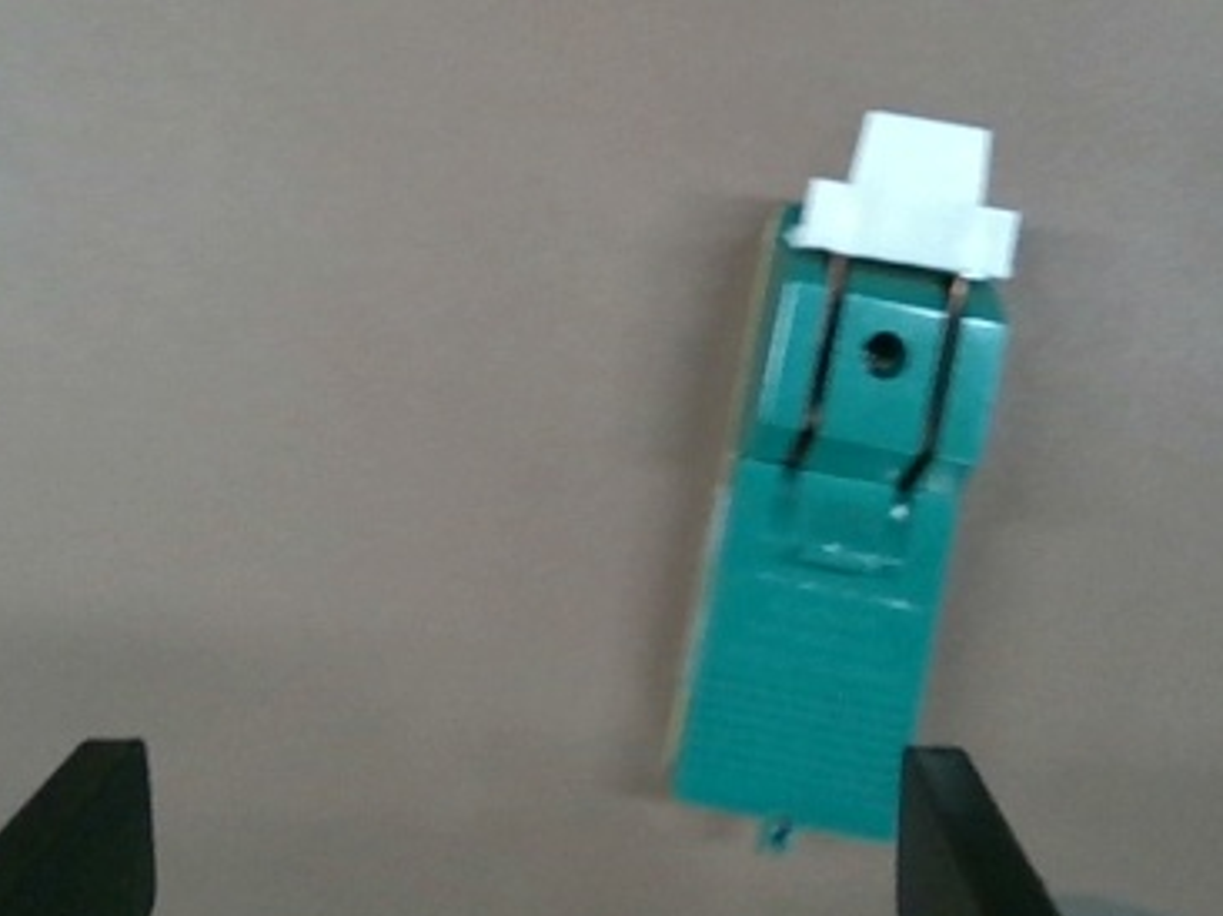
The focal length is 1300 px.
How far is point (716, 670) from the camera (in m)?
0.245
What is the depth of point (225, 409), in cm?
28.2
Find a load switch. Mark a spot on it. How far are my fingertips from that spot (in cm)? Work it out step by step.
Where the fingertips would meet: at (524, 821), depth: about 16.4 cm
Load switch: at (847, 523), depth: about 24.4 cm
Ahead = object depth - fingertip depth = 24.4 - 16.4 = 8.0 cm
Right of the fingertips: about 5.6 cm
Down from the fingertips: about -2.6 cm
Distance = sqrt(ahead^2 + right^2 + down^2) = sqrt(8.0^2 + 5.6^2 + (-2.6)^2) = 10.1 cm
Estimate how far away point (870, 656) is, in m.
0.244
